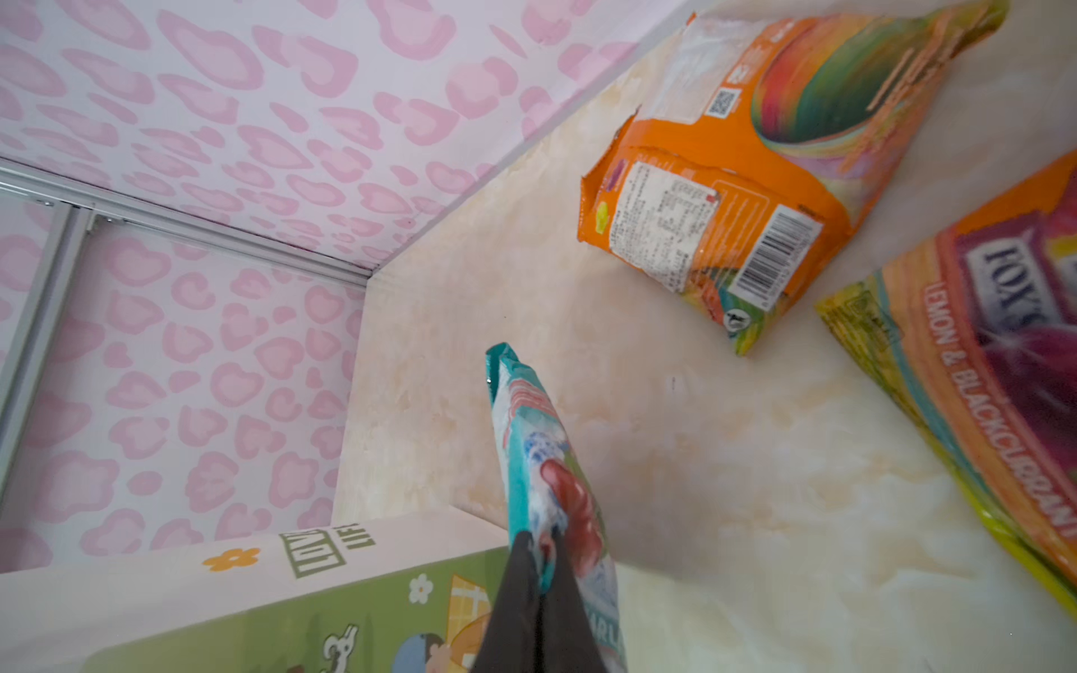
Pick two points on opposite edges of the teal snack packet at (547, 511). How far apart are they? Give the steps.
Actual size ≈ 2.4 cm
Endpoints: (508, 522), (594, 499)
Apparent size = √((594 − 508)² + (522 − 499)²) = 89 px
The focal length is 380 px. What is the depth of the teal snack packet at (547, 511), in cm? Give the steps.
Distance = focal length × actual size ÷ apparent size = 380 × 2.4 ÷ 89 = 10.2 cm
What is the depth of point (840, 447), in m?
0.142
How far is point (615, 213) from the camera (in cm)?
21.4
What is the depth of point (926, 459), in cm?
12.4
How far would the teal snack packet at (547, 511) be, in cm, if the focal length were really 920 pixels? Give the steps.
Distance = focal length × actual size ÷ apparent size = 920 × 2.4 ÷ 89 = 24.8 cm
